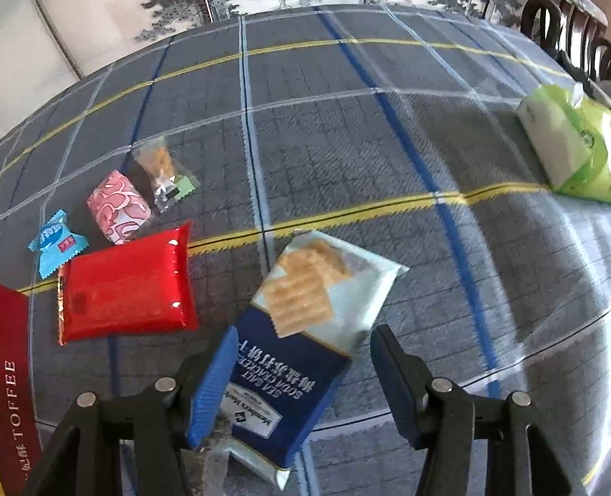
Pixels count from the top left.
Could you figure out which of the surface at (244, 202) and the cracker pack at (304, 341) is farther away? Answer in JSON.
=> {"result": "surface at (244, 202)"}
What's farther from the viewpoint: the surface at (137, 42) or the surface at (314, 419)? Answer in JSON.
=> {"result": "surface at (137, 42)"}
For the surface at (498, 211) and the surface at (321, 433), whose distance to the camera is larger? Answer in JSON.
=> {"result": "surface at (498, 211)"}
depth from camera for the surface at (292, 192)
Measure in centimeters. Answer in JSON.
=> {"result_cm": 16.9}
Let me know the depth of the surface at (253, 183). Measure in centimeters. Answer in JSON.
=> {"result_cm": 17.3}
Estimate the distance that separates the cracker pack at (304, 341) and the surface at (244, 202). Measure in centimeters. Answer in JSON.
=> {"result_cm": 9.2}
